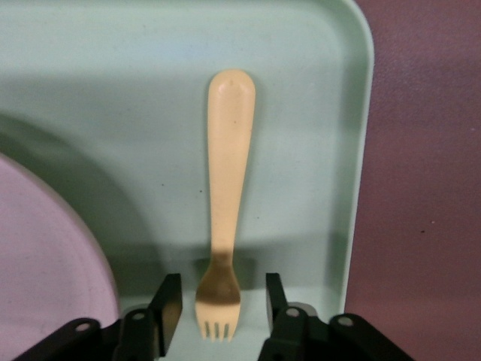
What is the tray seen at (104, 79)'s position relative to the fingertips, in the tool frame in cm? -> left: 5.3 cm / up: 11.0 cm / back: 1.8 cm
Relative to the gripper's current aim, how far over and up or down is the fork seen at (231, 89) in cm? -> right: 0.6 cm / up: 10.4 cm
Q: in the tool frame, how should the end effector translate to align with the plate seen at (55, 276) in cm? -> left: 9.1 cm / up: 0.9 cm
